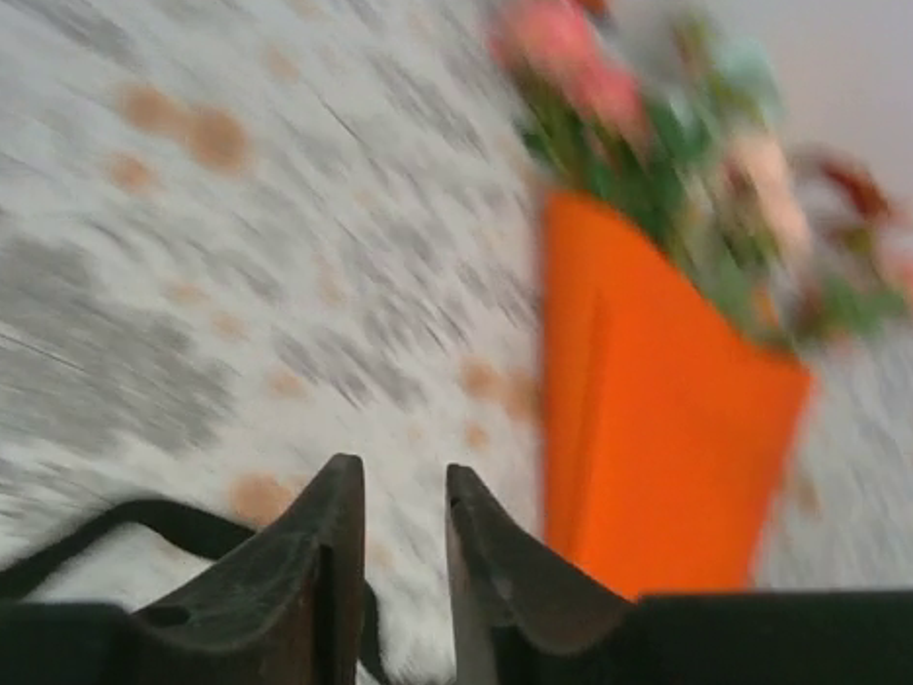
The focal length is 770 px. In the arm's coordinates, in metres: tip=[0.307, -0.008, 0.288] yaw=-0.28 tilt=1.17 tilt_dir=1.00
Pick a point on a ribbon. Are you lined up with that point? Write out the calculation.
Ribbon: at (151, 518)
Where the gripper would land, going straight down: (100, 511)
Gap right in the image ≈ 0.026 m
Gap up in the image ≈ -0.002 m
Image right, in the arm's axes = (cos(yaw), sin(yaw)) = (cos(-0.28), sin(-0.28)) = (0.961, -0.276)
Image up, in the arm's axes = (-sin(yaw), cos(yaw)) = (0.276, 0.961)
Move = gap right × image right + gap up × image up = 0.026 × (0.961, -0.276) + (-0.002) × (0.276, 0.961) = (0.024, -0.009) m
Goal = tip + move = (0.307, -0.008) + (0.024, -0.009) = (0.331, -0.017) m
Distance to move = √(0.024² + (-0.009)²) = 0.026 m
Lined up (within 0.02 m)? 0.026 ≥ 0.02, so no
